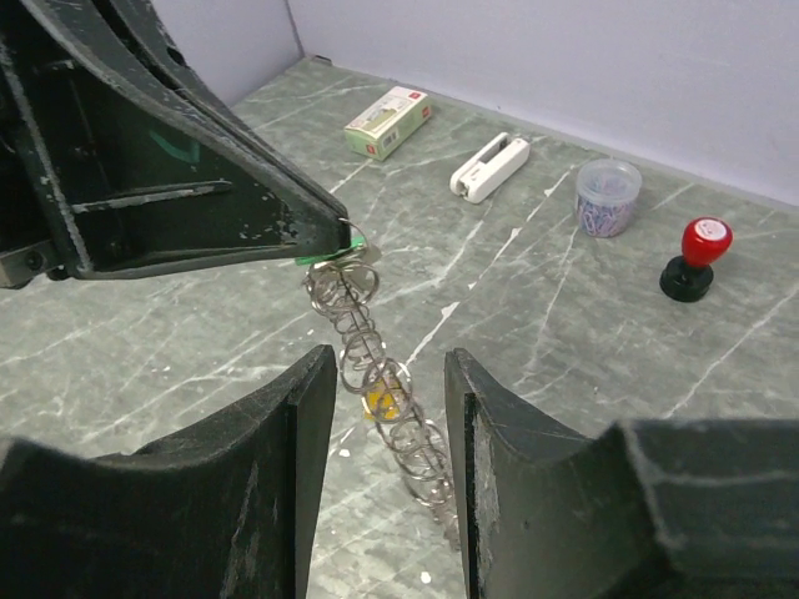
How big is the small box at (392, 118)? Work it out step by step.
Real size ≈ 12.0 cm
Opposite edges: (355, 152), (422, 92)
Size in the image = sqrt((422 - 355)^2 + (152 - 92)^2) = 90 px
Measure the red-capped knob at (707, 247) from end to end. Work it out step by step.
Real size ≈ 3.9 cm
Opposite edges: (707, 217), (707, 265)
Size in the image = 265 - 217 = 48 px
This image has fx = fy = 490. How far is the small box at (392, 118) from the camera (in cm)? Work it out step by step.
Distance = focal length * real size / size in the image = 490 * 12.0 / 90 = 65.3 cm
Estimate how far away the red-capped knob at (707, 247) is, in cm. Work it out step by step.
Distance = focal length * real size / size in the image = 490 * 3.9 / 48 = 39.8 cm
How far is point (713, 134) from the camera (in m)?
0.519
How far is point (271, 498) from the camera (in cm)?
8.0
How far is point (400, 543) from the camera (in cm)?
35.7
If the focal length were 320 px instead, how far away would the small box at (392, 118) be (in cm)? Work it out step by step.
Distance = focal length * real size / size in the image = 320 * 12.0 / 90 = 42.7 cm
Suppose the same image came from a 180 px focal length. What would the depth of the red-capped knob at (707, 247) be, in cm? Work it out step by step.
Distance = focal length * real size / size in the image = 180 * 3.9 / 48 = 14.6 cm
